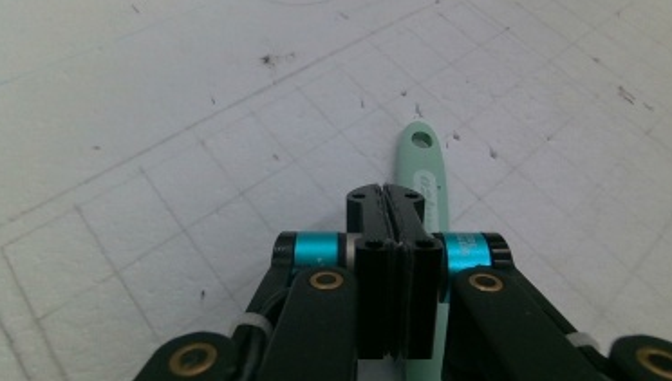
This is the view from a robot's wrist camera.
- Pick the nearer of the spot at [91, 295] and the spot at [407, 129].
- The spot at [91, 295].
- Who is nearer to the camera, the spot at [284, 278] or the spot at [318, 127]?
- The spot at [284, 278].
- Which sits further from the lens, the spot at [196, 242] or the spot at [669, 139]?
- The spot at [669, 139].
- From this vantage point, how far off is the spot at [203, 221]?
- 4 in.
